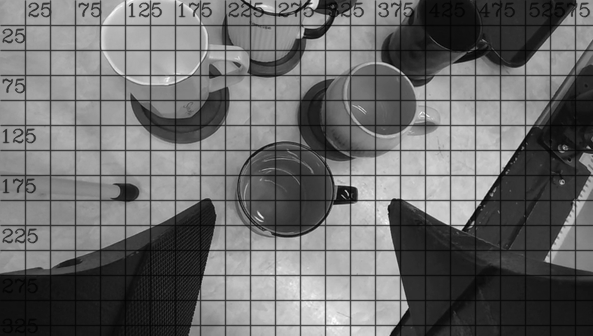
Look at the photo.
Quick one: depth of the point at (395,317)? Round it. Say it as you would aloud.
Thirty-seven centimetres
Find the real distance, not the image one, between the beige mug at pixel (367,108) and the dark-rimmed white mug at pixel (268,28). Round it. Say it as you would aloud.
Fifteen centimetres
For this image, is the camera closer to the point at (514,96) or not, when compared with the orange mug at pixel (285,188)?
No
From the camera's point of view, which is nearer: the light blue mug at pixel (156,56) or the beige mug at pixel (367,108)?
The light blue mug
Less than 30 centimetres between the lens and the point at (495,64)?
No
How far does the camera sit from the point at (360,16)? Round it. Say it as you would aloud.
Forty-four centimetres
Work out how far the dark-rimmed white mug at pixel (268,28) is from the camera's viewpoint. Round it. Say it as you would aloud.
Thirty-one centimetres
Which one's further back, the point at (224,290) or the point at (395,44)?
The point at (395,44)
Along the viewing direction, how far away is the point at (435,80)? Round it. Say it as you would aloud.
Forty-five centimetres
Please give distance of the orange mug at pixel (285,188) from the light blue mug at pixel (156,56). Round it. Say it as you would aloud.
Twenty centimetres
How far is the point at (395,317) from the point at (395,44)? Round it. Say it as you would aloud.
Thirty-five centimetres
